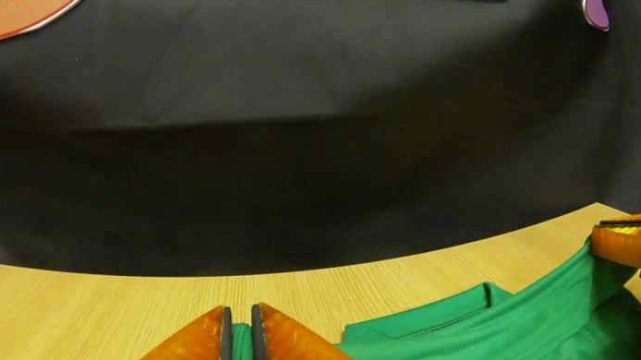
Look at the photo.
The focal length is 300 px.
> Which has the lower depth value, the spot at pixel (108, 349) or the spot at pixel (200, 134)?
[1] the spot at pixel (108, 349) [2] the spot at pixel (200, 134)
1
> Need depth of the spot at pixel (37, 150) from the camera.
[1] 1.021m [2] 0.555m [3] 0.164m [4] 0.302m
3
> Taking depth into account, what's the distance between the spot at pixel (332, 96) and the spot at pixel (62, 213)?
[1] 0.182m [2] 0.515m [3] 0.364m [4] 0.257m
4
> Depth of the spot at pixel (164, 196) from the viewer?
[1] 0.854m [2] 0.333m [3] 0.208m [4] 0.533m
3
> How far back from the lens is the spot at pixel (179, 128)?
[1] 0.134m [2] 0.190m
2
